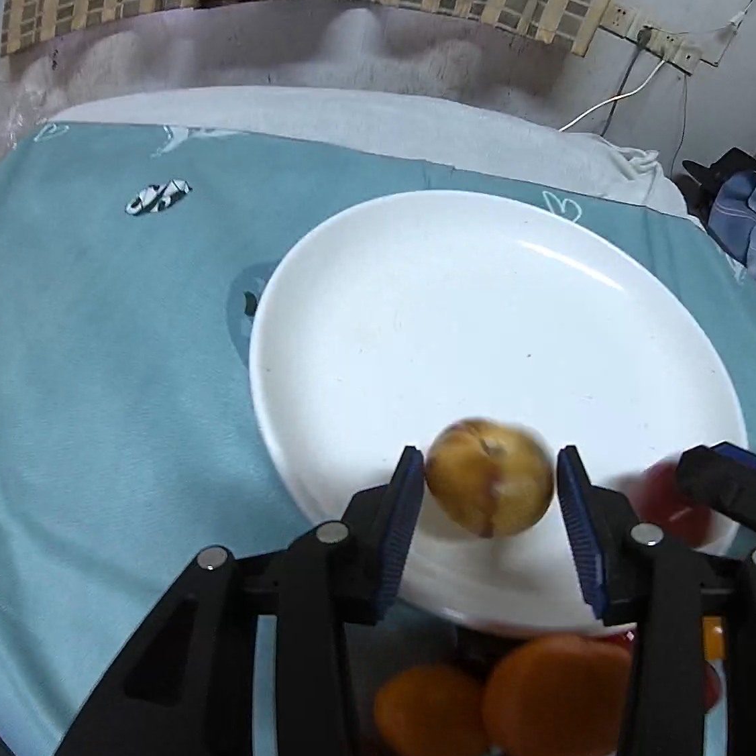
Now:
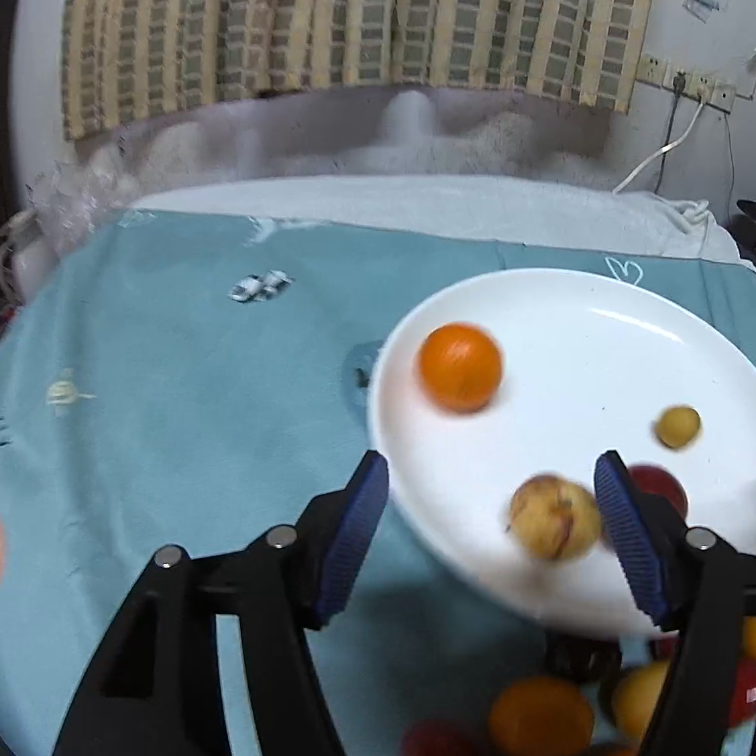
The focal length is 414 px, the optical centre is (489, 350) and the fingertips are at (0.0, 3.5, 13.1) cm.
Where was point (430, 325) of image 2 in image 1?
[335, 244]
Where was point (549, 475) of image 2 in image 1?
[477, 421]
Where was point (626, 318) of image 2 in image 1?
[561, 257]
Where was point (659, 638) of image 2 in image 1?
[601, 635]
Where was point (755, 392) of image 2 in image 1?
[697, 352]
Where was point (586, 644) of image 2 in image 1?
[504, 640]
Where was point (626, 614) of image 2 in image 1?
[552, 608]
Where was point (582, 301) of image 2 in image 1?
[513, 233]
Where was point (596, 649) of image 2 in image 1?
[506, 642]
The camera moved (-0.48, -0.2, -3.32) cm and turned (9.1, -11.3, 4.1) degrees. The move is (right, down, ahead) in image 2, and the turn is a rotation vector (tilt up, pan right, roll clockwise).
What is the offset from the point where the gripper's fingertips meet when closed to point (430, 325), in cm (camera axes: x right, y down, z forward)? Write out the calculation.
Match in image 1: (335, 244)
Lens distortion: small
With the camera's turn undone = (335, 244) rotated by (-9.1, 11.3, -4.1) degrees = (421, 323)
Shift in x = 421 - 430 = -9 px, too small to triangulate
Estimated depth ≈ 24.7 cm
Right of the camera = (x - centre x) × depth / focal length = (430 - 489) × 24.7 / 414 = -3.5 cm
Down from the camera = (y - centre y) × depth / focal length = (325 - 350) × 24.7 / 414 = -1.5 cm
From the fingertips = (right, down, depth) - fingertips = (-3.5, -1.5, 24.7) - (0.0, 3.5, 13.1) = (-3.5, -5.0, 11.6) cm
Between the fingers? no
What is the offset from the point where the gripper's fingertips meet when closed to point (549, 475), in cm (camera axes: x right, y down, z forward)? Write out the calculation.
Match in image 1: (477, 421)
Lens distortion: too large to triangulate
Estimated depth ≈ 17.1 cm
Right of the camera ≈ 2.6 cm
Down from the camera ≈ 5.4 cm
From the fingertips = (right, down, depth) - fingertips = (2.6, 5.4, 17.1) - (0.0, 3.5, 13.1) = (2.6, 1.9, 4.0) cm
Between the fingers? no
